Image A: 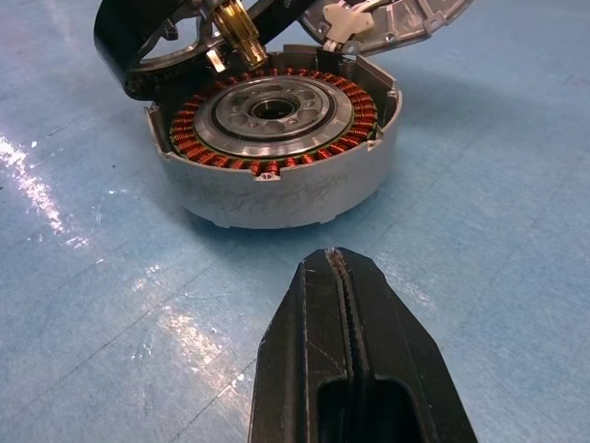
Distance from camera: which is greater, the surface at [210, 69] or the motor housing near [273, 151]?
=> The surface at [210, 69].
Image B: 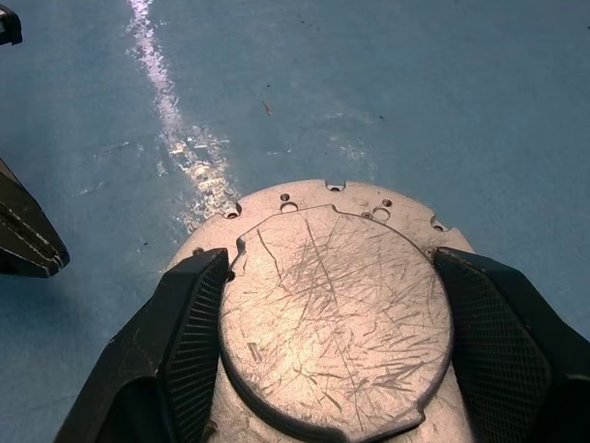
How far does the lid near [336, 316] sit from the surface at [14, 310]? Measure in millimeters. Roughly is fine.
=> 114 mm.
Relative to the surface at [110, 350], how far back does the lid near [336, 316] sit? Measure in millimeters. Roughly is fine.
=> 23 mm.
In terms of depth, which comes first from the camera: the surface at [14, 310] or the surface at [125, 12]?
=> The surface at [14, 310].
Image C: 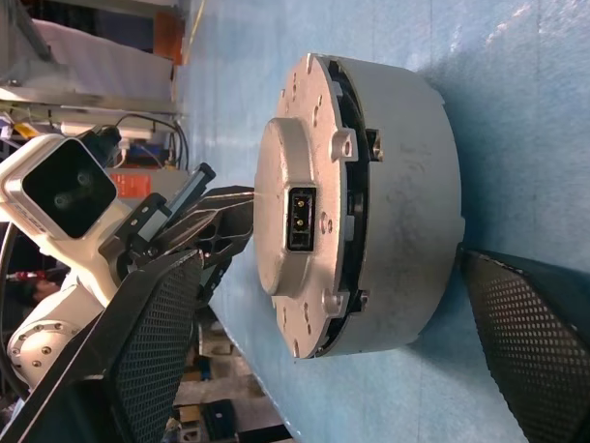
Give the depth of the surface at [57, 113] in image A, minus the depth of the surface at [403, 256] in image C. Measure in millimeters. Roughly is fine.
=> 133 mm.
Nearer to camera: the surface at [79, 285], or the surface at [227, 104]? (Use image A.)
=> The surface at [79, 285].
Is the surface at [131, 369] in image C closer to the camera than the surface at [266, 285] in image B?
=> Yes.
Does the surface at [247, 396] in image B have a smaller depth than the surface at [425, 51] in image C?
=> Yes.
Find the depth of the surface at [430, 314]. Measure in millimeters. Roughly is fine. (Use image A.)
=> 120 mm.
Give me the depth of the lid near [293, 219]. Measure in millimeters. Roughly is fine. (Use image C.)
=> 94 mm.
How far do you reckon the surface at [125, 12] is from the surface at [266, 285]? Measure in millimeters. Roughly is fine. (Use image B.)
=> 227 mm.
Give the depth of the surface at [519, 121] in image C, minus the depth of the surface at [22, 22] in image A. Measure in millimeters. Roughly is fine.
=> -247 mm.
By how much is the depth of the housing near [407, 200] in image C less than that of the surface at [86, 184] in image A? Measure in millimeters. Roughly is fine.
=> 84 mm.
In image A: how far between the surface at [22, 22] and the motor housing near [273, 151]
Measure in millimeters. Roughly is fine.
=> 355 mm.
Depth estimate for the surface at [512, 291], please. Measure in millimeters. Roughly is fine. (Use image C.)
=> 77 mm.
